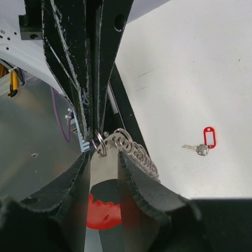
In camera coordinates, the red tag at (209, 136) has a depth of 19.8 in.
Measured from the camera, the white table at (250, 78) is 20.6 in away.
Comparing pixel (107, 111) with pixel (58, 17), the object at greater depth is pixel (107, 111).
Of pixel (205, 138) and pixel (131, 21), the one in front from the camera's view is pixel (205, 138).
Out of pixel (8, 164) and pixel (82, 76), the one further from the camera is pixel (8, 164).
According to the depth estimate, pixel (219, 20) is 23.9 in from the camera.
